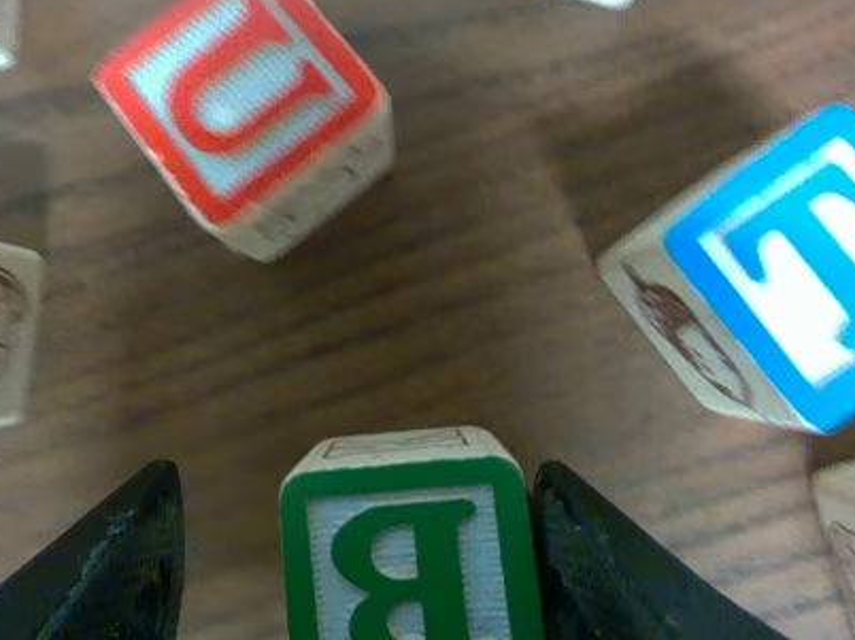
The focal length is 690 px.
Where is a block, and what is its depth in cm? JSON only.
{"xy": [245, 96], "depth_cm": 9.1}
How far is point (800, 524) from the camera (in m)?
0.103
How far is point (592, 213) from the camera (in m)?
0.112
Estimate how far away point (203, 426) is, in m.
0.114
